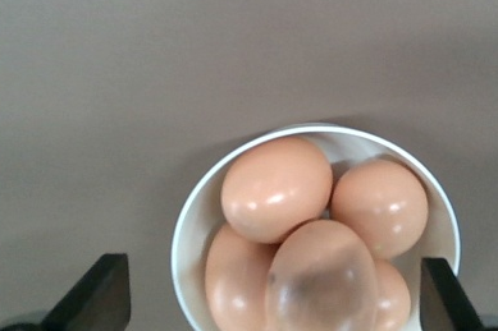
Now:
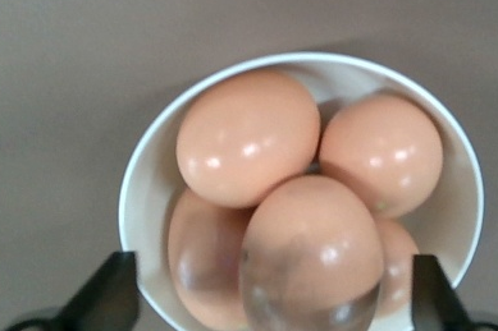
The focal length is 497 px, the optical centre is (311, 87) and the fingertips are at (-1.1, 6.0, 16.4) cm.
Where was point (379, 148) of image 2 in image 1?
[377, 201]
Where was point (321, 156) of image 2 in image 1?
[333, 205]
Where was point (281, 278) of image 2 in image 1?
[299, 296]
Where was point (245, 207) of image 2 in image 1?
[272, 243]
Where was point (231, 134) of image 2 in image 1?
[265, 185]
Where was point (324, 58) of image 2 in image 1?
[337, 130]
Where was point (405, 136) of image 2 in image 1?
[398, 192]
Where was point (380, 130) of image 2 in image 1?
[379, 187]
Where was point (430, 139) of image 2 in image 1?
[418, 196]
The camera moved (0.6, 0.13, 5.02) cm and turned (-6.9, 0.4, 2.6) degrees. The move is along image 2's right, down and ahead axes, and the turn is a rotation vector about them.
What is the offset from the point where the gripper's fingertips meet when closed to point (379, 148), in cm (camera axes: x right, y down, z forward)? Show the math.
Match in image 1: (377, 201)
Lens distortion: small
Corrected for the turn = (377, 201) rotated by (6.9, -0.4, -2.6) degrees = (376, 136)
Parallax in y = 136 − 148 = -12 px
Pixels from centre = 136 − 87 = 49 px
Depth = (focal length × move down − pixels from centre × move ahead) ÷ parallax = (497 × 0.13 − 49 × 5.02) ÷ (-12) = (64.61 − 245.98) ÷ (-12) = -181.37 ÷ (-12) = 15.1 cm
Right of the camera = (x − centre x) × depth ÷ focal length = (379 − 311) × 15.1 ÷ 497 = 2.1 cm
Down from the camera = (y − centre y) × depth ÷ focal length = (148 − 87) × 15.1 ÷ 497 = 1.9 cm
Offset = (right, down, depth) − fingertips = (2.1, 1.9, 15.1) − (-1.1, 6.0, 16.4) = (3.2, -4.1, -1.3) cm
Would the fingertips close on that exact spot? no
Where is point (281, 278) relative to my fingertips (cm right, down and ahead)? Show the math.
Match in image 1: (299, 296)
Lens distortion: small
Corrected for the turn = (299, 296) rotated by (6.9, -0.4, -2.6) degrees = (304, 229)
Parallax in y = 229 − 278 = -49 px
Pixels from centre = 229 − 87 = 142 px
Depth = (focal length × move down − pixels from centre × move ahead) ÷ parallax = (497 × 0.13 − 142 × 5.02) ÷ (-49) = (64.61 − 712.84) ÷ (-49) = -648.23 ÷ (-49) = 13.2 cm
Right of the camera = (x − centre x) × depth ÷ focal length = (281 − 311) × 13.2 ÷ 497 = -0.8 cm
Down from the camera = (y − centre y) × depth ÷ focal length = (278 − 87) × 13.2 ÷ 497 = 5.1 cm
Offset = (right, down, depth) − fingertips = (-0.8, 5.1, 13.2) − (-1.1, 6.0, 16.4) = (0.3, -0.9, -3.2) cm
Would the fingertips close on that exact spot? maybe
